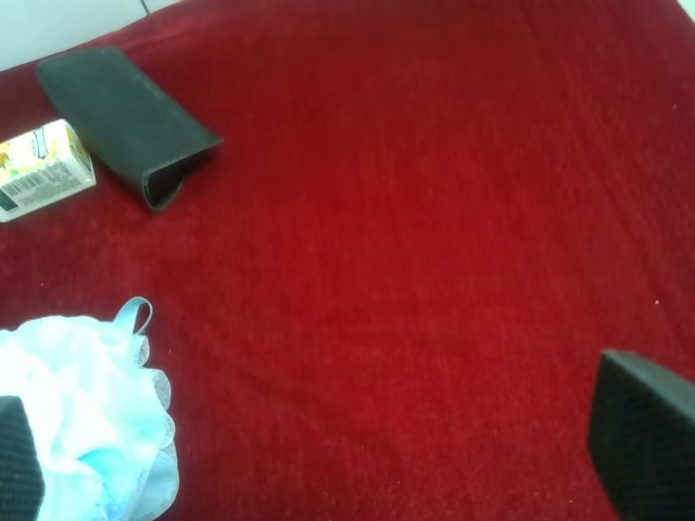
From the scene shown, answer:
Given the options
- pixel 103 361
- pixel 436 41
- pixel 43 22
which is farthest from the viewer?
pixel 43 22

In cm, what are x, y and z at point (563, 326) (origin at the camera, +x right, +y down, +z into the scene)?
(11.7, 2.9, 37.5)

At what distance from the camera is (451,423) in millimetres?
357

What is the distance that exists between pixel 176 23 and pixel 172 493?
0.420 meters

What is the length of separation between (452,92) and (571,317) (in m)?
0.197

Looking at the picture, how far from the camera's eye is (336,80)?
51.5 centimetres

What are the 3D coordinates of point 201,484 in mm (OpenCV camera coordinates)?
(-83, 114, 364)

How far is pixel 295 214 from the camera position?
0.451m

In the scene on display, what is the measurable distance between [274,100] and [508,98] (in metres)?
0.176

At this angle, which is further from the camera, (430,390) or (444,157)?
(444,157)

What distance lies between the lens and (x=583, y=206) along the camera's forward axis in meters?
0.414

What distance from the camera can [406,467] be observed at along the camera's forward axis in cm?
35.0

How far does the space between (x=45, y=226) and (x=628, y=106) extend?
415 mm

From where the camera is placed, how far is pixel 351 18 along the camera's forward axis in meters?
0.553

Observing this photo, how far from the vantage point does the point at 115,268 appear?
1.488 ft

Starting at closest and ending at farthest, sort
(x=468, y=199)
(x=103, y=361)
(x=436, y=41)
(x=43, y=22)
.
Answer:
(x=103, y=361), (x=468, y=199), (x=436, y=41), (x=43, y=22)

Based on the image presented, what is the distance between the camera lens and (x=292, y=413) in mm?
377

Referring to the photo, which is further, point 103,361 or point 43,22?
point 43,22

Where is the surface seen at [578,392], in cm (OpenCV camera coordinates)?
(11.8, 6.2, 35.4)

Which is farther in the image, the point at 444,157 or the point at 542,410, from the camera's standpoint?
the point at 444,157

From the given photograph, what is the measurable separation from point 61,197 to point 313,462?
0.286m

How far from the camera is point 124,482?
31.4 centimetres

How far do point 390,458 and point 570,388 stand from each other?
0.337 ft
